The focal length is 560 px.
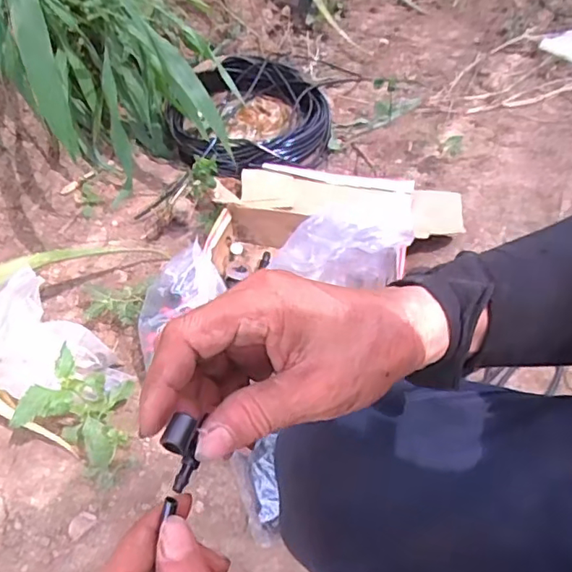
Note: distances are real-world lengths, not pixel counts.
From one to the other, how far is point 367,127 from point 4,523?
0.964 meters

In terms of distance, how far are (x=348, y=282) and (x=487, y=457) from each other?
50.1 cm

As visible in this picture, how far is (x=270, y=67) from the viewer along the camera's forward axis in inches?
47.84

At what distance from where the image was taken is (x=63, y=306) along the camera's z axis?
0.913 m

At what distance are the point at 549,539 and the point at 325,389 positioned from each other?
197 mm

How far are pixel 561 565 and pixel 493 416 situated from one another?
8.8 cm

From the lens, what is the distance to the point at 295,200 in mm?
1023

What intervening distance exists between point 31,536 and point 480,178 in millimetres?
947

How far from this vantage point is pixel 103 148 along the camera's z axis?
1.136 meters

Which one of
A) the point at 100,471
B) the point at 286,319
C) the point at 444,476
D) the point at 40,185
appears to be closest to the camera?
the point at 286,319

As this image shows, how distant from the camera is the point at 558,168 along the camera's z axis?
1.118m

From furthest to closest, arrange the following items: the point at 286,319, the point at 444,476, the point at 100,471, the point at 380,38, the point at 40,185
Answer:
1. the point at 380,38
2. the point at 40,185
3. the point at 100,471
4. the point at 444,476
5. the point at 286,319

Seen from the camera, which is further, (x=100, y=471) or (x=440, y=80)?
(x=440, y=80)

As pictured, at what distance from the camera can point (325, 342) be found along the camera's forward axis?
245 mm

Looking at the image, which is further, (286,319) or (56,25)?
(56,25)

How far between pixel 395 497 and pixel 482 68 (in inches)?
50.26

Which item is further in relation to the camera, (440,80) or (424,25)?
(424,25)

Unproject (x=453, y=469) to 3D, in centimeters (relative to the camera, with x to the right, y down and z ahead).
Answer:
(9.8, 10.7, 33.9)

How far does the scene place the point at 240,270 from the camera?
899mm

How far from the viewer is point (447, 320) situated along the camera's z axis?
0.280 m

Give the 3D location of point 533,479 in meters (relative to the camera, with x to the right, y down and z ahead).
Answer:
(0.146, 0.115, 0.346)

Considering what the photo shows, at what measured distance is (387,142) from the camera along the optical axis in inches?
46.19

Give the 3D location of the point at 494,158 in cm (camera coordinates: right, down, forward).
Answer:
(41.7, -25.6, 113.5)
